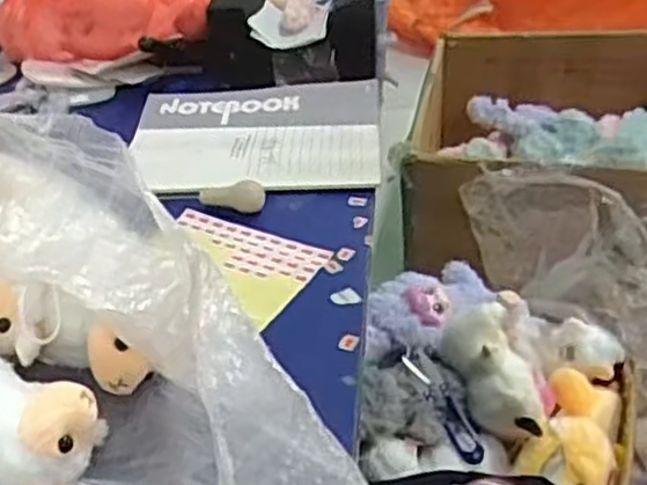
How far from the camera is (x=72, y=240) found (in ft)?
1.315

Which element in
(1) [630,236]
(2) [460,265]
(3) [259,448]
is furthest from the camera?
(2) [460,265]

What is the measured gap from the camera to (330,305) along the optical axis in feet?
1.610

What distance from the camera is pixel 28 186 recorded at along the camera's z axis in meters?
0.420

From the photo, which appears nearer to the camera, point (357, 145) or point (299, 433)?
point (299, 433)

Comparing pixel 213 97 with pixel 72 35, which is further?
pixel 72 35

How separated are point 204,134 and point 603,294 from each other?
15.43 inches

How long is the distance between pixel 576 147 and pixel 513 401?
0.742m

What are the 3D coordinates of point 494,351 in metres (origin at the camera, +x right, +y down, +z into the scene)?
(0.157, 0.101, 0.789)

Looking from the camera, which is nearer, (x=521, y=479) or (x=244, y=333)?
(x=244, y=333)

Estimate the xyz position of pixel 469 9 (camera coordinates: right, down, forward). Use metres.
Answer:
(0.360, -0.582, 2.110)

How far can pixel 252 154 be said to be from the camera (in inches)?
24.71

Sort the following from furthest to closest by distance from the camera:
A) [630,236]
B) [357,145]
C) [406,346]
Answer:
[406,346]
[630,236]
[357,145]

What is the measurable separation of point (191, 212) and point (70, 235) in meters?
0.175

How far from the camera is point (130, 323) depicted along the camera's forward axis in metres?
0.376

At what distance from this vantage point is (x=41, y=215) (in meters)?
0.407

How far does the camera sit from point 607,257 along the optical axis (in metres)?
0.746

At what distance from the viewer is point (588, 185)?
0.749 metres

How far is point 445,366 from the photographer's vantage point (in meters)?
0.820

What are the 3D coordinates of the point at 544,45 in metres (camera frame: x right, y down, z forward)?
(0.382, -0.344, 1.491)

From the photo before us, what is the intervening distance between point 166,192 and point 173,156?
0.047 m

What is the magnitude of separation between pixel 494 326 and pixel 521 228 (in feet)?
0.429

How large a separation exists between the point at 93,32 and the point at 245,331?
49.2 centimetres
